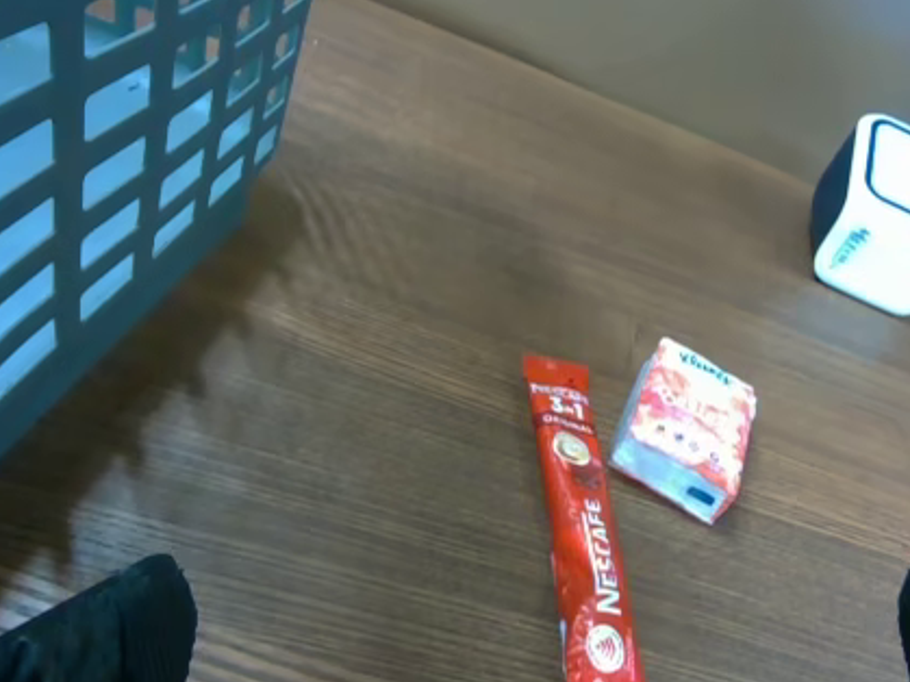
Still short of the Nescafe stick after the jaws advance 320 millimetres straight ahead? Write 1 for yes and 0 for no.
0
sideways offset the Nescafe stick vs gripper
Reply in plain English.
Approximately 9 millimetres right.
